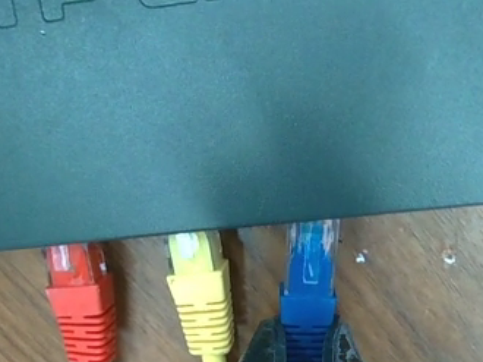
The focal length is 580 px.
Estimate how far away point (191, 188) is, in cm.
11.7
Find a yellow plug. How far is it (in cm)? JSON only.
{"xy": [199, 280], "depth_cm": 13.4}
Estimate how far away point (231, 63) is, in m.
0.110
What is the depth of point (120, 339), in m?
0.156
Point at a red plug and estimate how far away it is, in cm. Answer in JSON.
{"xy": [82, 282], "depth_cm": 13.4}
